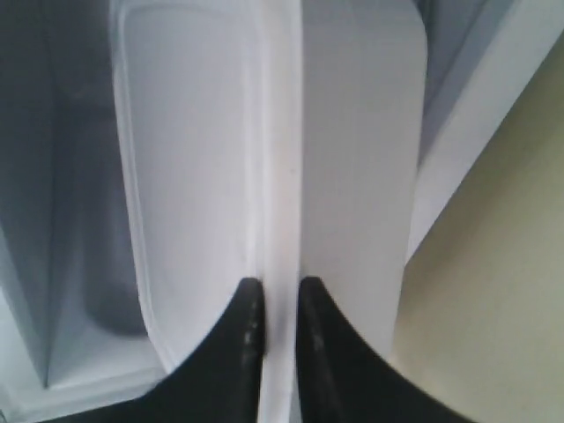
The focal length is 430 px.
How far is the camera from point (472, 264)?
250mm

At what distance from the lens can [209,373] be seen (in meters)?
0.073

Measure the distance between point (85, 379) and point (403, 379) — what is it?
0.241m

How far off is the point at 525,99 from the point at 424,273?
0.129 metres

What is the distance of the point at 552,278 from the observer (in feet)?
0.669

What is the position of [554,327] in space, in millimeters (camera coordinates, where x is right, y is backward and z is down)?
(128, -205, 63)

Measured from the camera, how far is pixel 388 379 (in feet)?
0.235

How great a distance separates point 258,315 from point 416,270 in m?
0.225

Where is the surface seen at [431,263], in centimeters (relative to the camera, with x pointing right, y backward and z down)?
(9.8, -28.3, 4.5)

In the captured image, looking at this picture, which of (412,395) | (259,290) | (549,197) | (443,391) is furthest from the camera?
(443,391)

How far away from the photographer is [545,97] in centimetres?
20.0

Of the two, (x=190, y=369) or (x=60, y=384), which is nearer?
(x=190, y=369)

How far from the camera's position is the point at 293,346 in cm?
12.1

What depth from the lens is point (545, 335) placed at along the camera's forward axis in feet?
0.690

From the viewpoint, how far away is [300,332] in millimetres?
105

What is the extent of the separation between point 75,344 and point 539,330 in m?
0.259

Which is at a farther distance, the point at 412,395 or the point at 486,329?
the point at 486,329

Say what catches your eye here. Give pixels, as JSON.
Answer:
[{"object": "container", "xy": [352, 133]}]
